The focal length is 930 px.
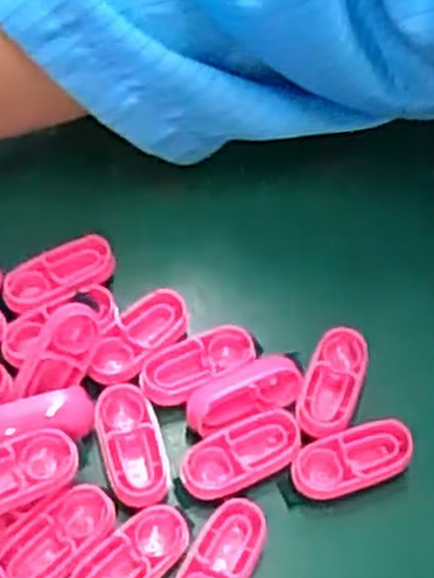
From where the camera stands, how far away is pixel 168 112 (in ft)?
0.896

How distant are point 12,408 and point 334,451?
8.7 centimetres

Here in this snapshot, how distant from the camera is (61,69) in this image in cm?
25.7

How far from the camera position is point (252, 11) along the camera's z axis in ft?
0.863

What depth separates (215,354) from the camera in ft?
0.891

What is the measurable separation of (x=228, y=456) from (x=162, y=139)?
9.8 cm

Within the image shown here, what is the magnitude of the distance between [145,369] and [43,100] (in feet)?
0.276

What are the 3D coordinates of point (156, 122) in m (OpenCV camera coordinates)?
(-0.018, -0.049, 0.276)

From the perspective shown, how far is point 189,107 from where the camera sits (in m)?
0.273

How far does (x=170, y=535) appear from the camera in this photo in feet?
0.782

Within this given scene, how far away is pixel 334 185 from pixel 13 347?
0.128 meters

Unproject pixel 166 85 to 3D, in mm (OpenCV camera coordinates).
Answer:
(-14, -58, 265)

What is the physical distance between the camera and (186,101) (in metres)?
0.271

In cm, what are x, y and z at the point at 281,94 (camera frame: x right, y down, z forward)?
(2.0, -6.0, 28.3)

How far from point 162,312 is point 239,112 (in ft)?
0.213

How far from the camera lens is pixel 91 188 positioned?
0.321 metres

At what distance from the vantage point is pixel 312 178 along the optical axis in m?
0.327
